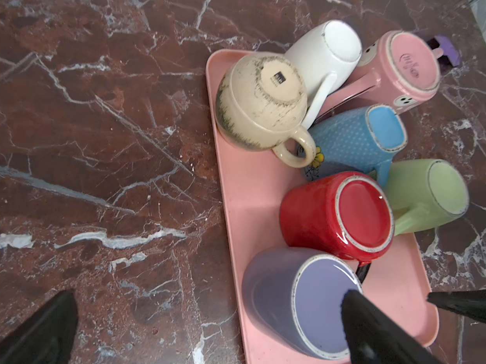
Split the photo with one vertical cut so the red mug @ (336, 214) and the speckled cream stoneware mug @ (261, 97) land in different parts: is the speckled cream stoneware mug @ (261, 97) in the left or right part?
A. right
B. left
B. left
In pixel coordinates where y counts downward from the top row, which of the speckled cream stoneware mug @ (261, 97) or the red mug @ (336, 214) has the larger y value?
A. the red mug
B. the speckled cream stoneware mug
A. the red mug
Sweeping your eyes across the image from right to left, which do you reach first, the red mug @ (336, 214) or the speckled cream stoneware mug @ (261, 97)?
A. the speckled cream stoneware mug
B. the red mug
B. the red mug
If this photo were flipped upside down, would the speckled cream stoneware mug @ (261, 97) appear above the red mug @ (336, 214)?
A. yes
B. no
B. no
